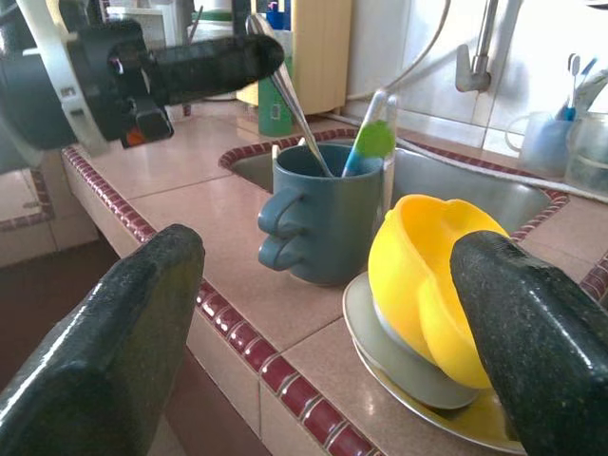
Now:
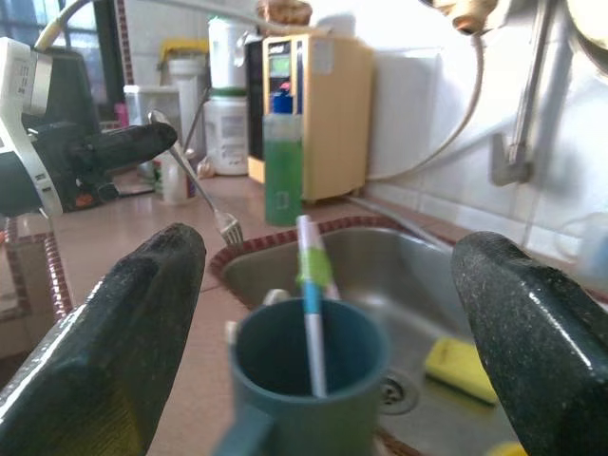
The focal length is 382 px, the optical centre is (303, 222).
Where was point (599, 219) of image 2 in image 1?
[540, 115]
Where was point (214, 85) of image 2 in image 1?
[196, 9]
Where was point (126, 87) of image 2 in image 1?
[110, 9]
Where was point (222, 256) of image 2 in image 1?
[229, 156]
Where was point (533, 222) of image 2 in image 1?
[490, 125]
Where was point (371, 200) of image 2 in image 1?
[352, 117]
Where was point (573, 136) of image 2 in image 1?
[524, 47]
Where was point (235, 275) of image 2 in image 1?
[241, 172]
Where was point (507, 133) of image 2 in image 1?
[471, 47]
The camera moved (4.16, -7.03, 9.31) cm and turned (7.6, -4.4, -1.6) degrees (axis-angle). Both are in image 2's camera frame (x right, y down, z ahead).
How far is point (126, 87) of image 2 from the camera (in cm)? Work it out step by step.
Match in image 1: (110, 9)
Lens distortion: small
Without the rotation = (110, 9) rotated by (-7.6, 4.4, 1.6) degrees = (161, 73)
Parallax in x = 161 − 126 = 35 px
Pixels from centre = 161 − 303 = -142 px
Depth = (focal length × move right − pixels from centre × move ahead) / parallax = (382 × 4.16 − (-142) × 9.31) / 35 = (1589.12 − (-1322.02)) / 35 = 2911.14 / 35 = 83.2 cm
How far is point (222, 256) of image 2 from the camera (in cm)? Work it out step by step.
Match in image 1: (229, 156)
Lens distortion: small
Without the rotation = (229, 156) rotated by (-7.6, 4.4, 1.6) degrees = (261, 206)
Parallax in y = 206 − 256 = -50 px
Pixels from centre = 206 − 222 = -16 px
Depth = (focal length × move down − pixels from centre × move ahead) / parallax = (382 × (-7.03) − (-16) × 9.31) / (-50) = (-2685.46 − (-148.96)) / (-50) = -2536.5 / (-50) = 50.7 cm
